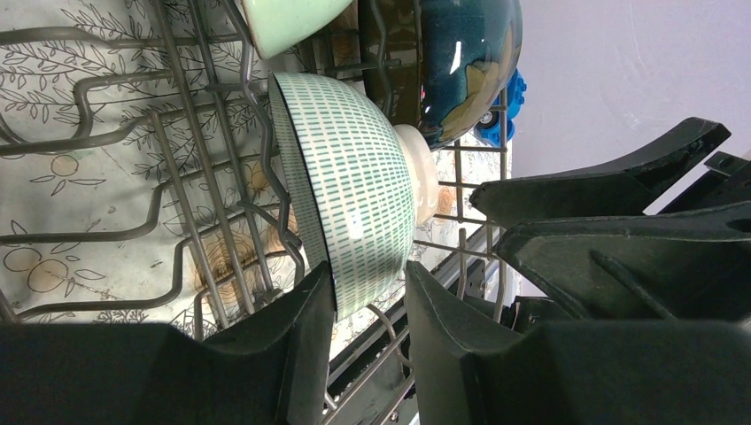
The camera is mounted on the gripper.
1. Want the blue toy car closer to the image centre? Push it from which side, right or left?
Right.
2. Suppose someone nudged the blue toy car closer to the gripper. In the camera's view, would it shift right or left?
Left.
